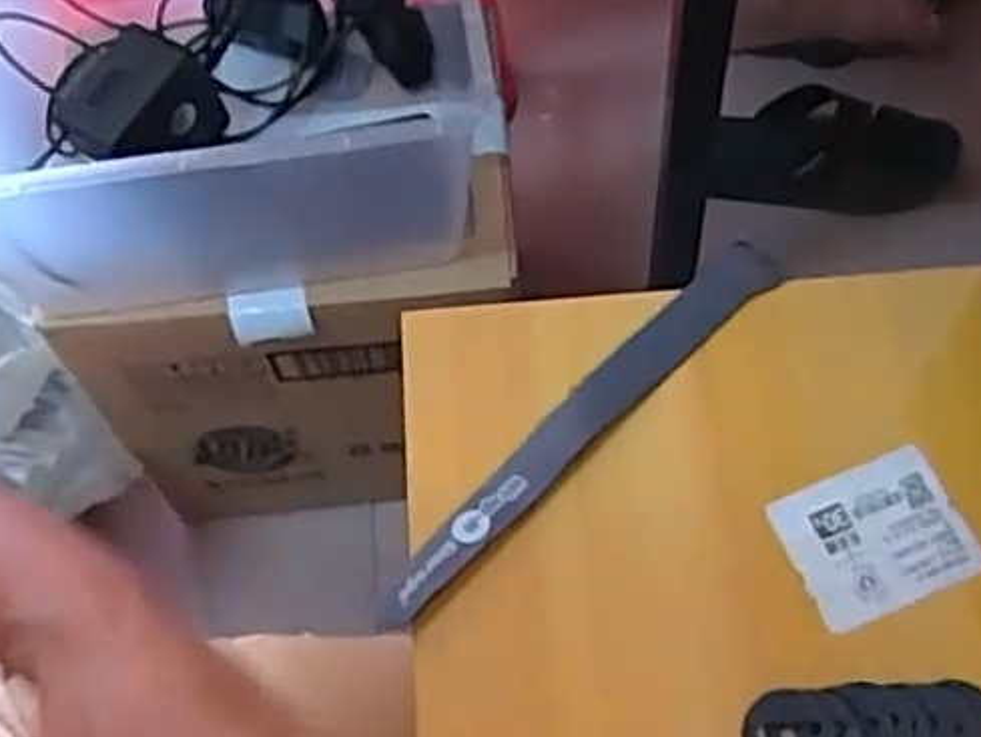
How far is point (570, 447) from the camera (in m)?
0.41
